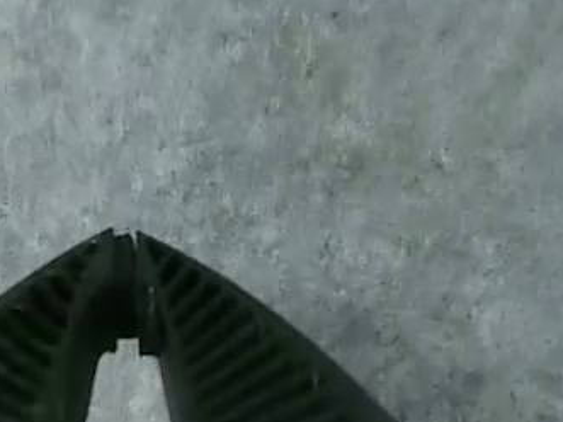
The range from the camera to pixel (380, 150) is 0.12 m.
The distance from the camera to pixel (274, 85) is 0.12 m.
Looking through the camera, pixel (427, 130) is about 0.12 m away.
The camera sees pixel (424, 24) at a depth of 0.12 m.
The real-world distance between pixel (494, 5) and pixel (380, 150) is approximately 0.03 m.
The distance from the camera to pixel (494, 5) comes out to 0.12 m.
Looking through the camera, pixel (123, 199) is about 0.11 m away.
From the viewpoint of this photo, pixel (441, 295) is 0.12 m away.
